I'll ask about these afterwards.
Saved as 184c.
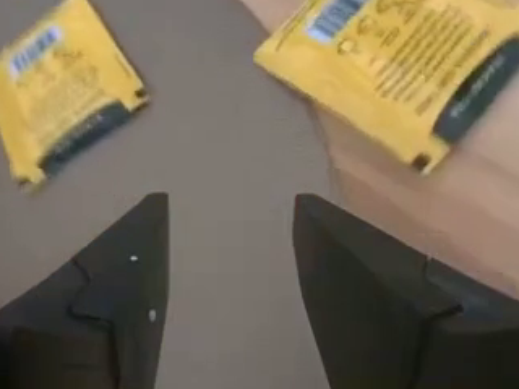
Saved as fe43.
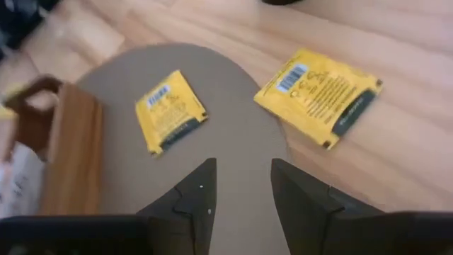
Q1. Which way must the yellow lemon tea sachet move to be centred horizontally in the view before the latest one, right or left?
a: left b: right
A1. a

